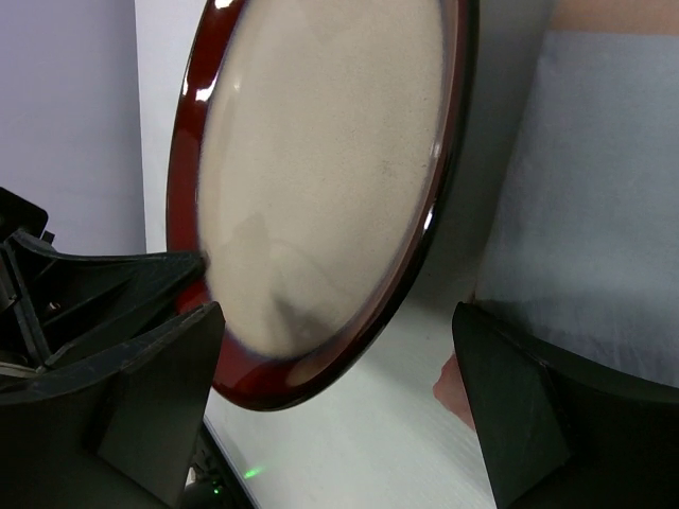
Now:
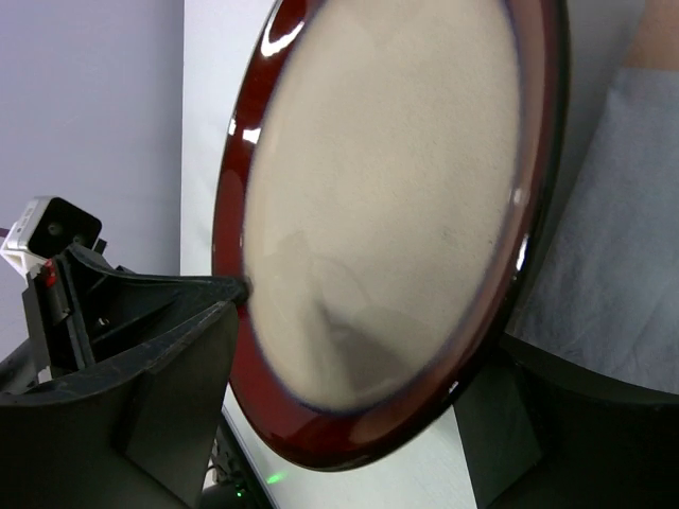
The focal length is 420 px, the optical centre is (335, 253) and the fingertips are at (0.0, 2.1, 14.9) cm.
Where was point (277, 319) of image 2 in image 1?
[236, 292]
